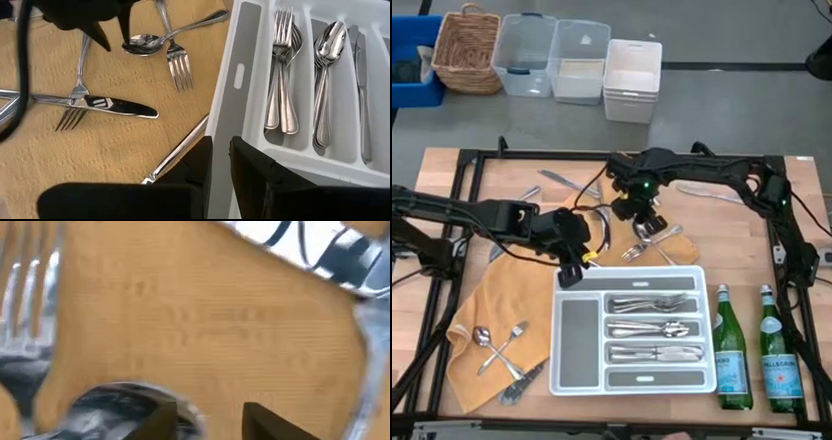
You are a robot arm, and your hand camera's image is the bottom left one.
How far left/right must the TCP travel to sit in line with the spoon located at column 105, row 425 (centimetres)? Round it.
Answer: 4 cm left
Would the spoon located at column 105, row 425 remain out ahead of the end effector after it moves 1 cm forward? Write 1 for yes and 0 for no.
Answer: 1
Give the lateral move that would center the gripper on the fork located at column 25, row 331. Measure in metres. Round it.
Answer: 0.07 m left
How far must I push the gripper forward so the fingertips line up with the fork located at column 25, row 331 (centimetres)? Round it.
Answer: 3 cm
